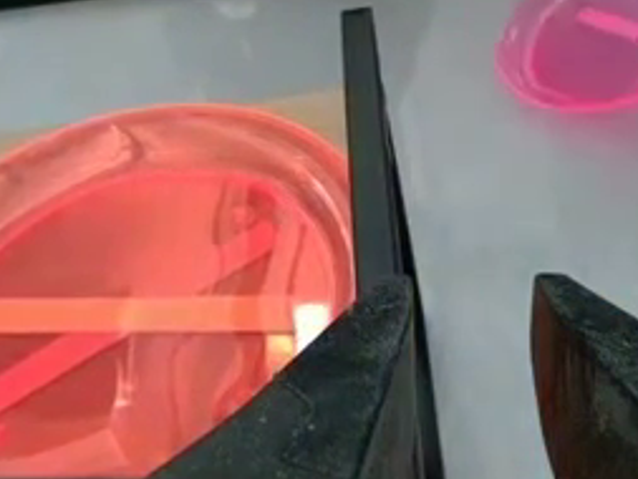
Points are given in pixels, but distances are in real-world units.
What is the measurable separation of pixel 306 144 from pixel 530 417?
7.03 inches

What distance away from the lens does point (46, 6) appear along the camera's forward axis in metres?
0.67

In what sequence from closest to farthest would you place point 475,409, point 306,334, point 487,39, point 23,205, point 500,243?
1. point 306,334
2. point 23,205
3. point 475,409
4. point 500,243
5. point 487,39

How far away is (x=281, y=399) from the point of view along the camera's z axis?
0.07 m

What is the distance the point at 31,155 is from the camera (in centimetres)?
28.2

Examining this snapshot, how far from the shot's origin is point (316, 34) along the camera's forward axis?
58.8 cm

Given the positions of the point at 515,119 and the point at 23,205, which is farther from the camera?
the point at 515,119

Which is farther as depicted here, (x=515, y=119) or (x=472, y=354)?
(x=515, y=119)

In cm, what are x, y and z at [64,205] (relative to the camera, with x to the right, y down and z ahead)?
(-8.4, -1.2, 28.2)

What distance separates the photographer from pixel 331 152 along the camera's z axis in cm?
25.9

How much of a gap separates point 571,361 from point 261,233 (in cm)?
18.6

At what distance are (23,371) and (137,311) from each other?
35 millimetres

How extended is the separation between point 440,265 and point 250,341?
0.21 metres

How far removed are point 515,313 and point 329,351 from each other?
1.096ft

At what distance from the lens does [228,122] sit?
0.917 ft

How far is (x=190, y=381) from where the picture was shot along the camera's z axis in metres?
0.23

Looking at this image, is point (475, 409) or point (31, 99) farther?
point (31, 99)

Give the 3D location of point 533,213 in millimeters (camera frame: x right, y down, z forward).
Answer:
(119, -15, 442)

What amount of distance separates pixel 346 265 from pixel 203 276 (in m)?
0.05

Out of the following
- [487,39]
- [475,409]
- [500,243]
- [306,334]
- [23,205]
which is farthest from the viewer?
[487,39]

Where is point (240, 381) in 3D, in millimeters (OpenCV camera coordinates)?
(-20, 38, 227)

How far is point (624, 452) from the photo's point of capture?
0.236 feet

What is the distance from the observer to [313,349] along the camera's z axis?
0.08 m
